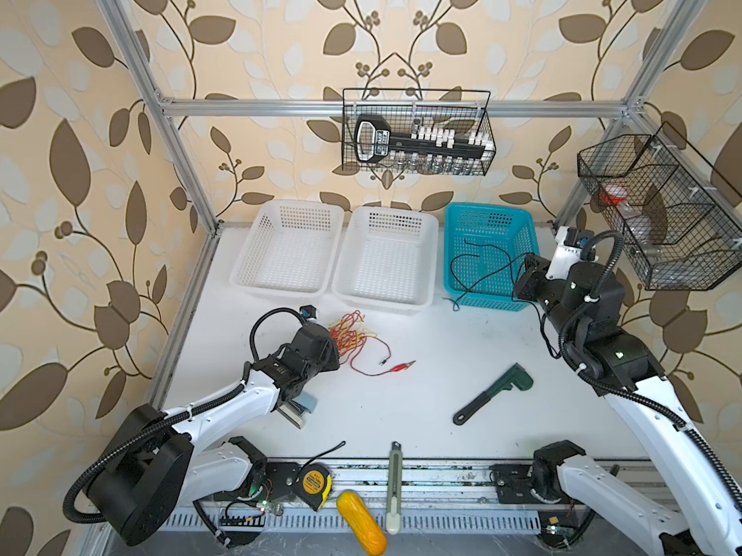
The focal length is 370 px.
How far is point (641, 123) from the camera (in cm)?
86.8
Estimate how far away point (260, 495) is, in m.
0.73
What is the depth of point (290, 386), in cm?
62.5
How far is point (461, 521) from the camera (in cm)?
71.3
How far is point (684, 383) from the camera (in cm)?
78.8
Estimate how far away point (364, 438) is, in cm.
81.5
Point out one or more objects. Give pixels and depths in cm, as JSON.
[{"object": "yellow black tape measure", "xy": [313, 482], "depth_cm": 72.4}, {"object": "yellow corn cob toy", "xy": [360, 520], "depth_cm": 68.1}, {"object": "aluminium frame", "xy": [667, 148], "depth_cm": 79.1}, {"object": "black socket tool set", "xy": [375, 141], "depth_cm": 85.5}, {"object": "white utility knife", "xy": [395, 456], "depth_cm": 77.9}, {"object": "green black pipe wrench", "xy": [517, 375], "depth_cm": 88.4}]
